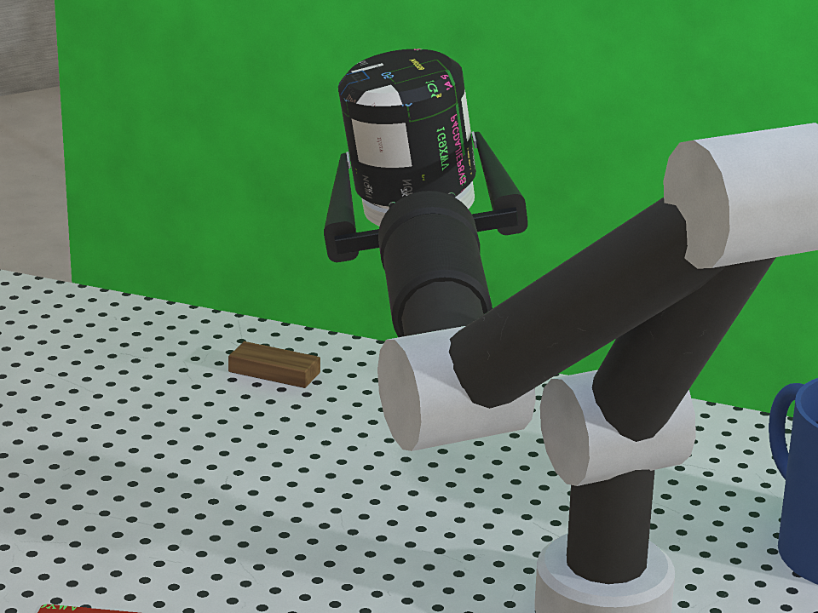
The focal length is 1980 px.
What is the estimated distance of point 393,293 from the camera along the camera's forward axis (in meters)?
1.07

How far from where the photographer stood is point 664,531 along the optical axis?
1.18m

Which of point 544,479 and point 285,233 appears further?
point 285,233

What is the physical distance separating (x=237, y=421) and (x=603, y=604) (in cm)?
32.8

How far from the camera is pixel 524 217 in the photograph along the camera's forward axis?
3.811 feet

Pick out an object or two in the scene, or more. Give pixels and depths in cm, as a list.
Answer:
- jar (407, 128): 122.3 cm

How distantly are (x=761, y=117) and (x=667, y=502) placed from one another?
0.41m

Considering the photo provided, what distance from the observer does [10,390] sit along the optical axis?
1.32 meters

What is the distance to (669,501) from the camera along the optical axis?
1.21m

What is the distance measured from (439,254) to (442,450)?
0.729ft

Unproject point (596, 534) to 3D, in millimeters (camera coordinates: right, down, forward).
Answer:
(100, 121, 1056)

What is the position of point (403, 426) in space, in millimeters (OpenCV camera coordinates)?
(-3, 60, 997)

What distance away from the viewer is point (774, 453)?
3.929ft

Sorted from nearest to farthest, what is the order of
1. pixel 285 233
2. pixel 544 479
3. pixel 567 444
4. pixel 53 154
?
1. pixel 567 444
2. pixel 544 479
3. pixel 285 233
4. pixel 53 154

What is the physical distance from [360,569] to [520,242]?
0.53m

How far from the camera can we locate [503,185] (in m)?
1.17

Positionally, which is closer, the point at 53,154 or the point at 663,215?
the point at 663,215

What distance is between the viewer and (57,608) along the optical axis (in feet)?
3.60
